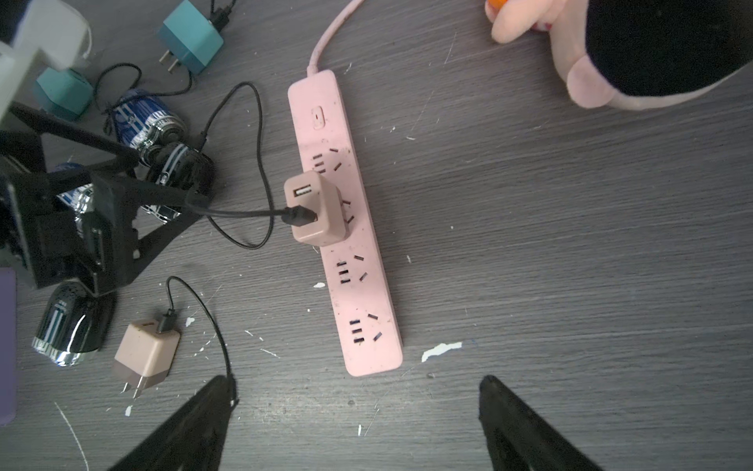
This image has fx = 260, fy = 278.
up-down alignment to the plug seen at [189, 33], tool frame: Up by 0.138 meters.
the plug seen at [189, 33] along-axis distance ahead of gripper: 0.243 meters.
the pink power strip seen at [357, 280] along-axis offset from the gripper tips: 0.104 meters.
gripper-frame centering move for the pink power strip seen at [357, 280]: Left by 0.006 meters, then down by 0.029 meters.
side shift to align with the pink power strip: Left by 0.006 meters.
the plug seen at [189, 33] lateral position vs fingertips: Left by 0.169 meters.
